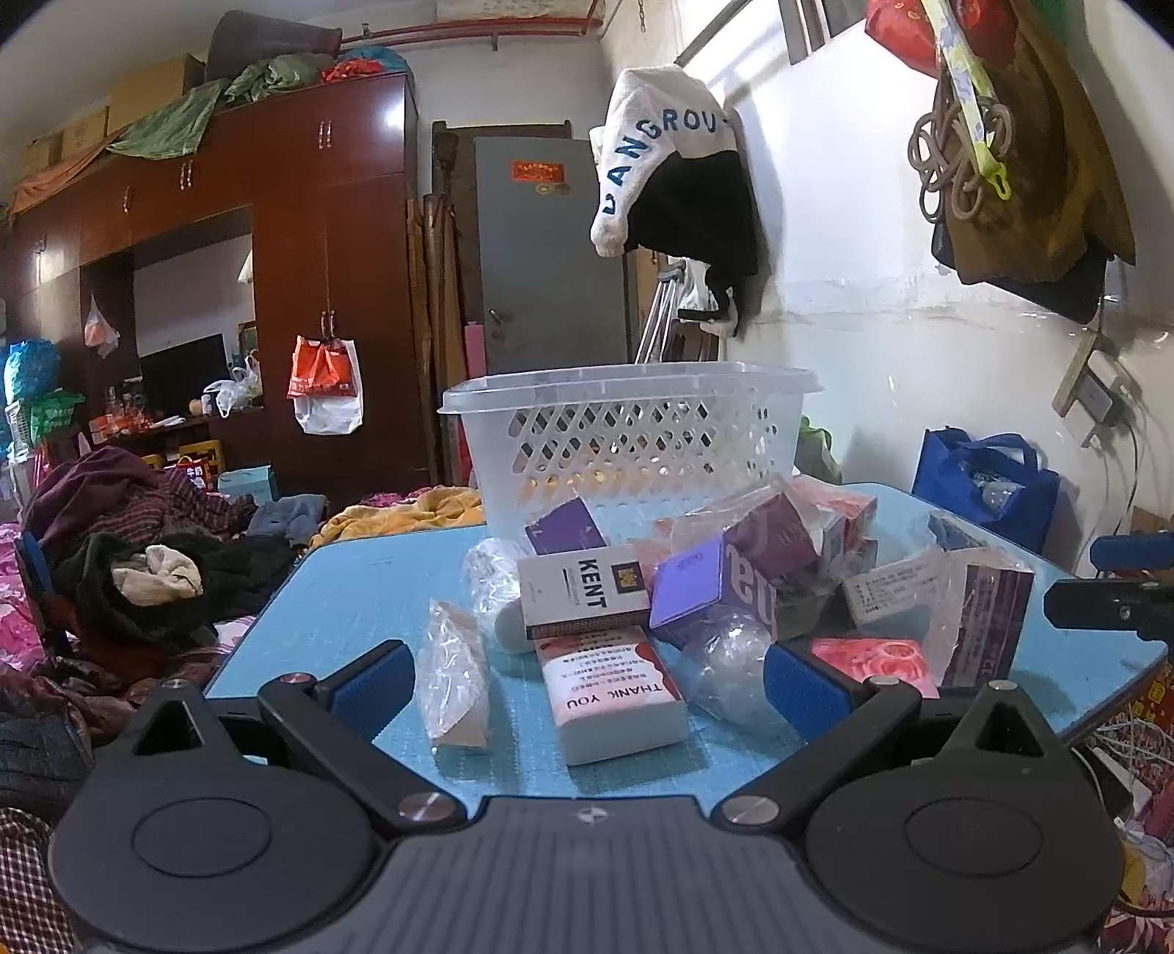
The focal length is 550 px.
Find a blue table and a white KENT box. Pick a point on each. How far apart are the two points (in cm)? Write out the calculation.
Blue table: at (353, 588), depth ≈ 37.7 cm
White KENT box: at (580, 588), depth ≈ 24.5 cm
Offset in the image plane ≈ 17.1 cm
Depth offset = 37.7 - 24.5 = 13.2 cm
Distance = sqrt(offset in the image plane^2 + depth offset^2) = sqrt(17.1^2 + 13.2^2) = 21.6 cm
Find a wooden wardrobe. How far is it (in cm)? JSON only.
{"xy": [294, 257], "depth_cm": 203.4}
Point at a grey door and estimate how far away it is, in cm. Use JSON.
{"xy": [551, 257], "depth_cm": 257.9}
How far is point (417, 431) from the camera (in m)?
2.42
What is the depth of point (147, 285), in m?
2.20
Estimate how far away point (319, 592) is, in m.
0.37
